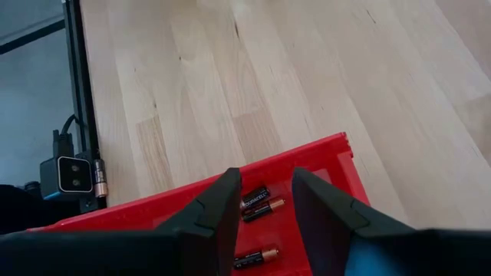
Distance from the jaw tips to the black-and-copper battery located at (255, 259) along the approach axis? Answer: Around 10.5 cm to go.
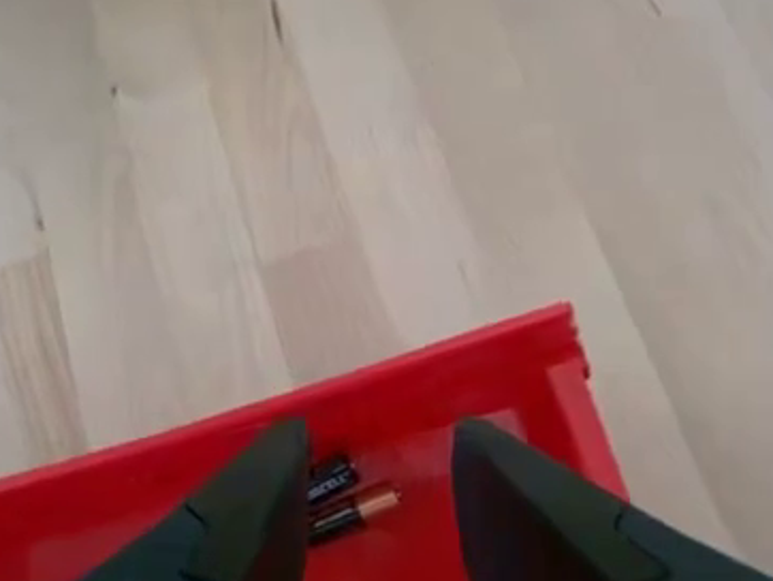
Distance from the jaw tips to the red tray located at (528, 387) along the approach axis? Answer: Around 13.2 cm to go.
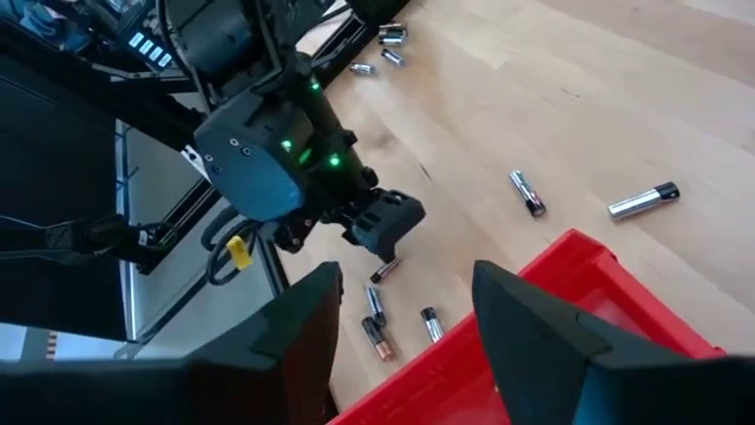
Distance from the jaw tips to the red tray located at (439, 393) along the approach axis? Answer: Around 15.1 cm to go.
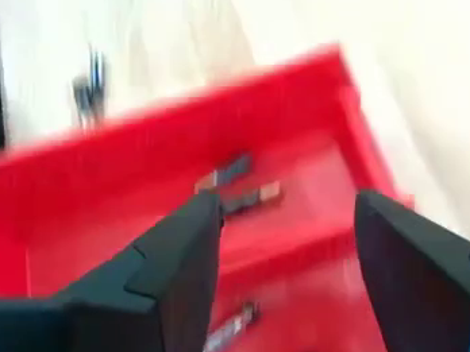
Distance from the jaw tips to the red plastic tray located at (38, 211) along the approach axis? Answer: Around 19.3 cm to go.
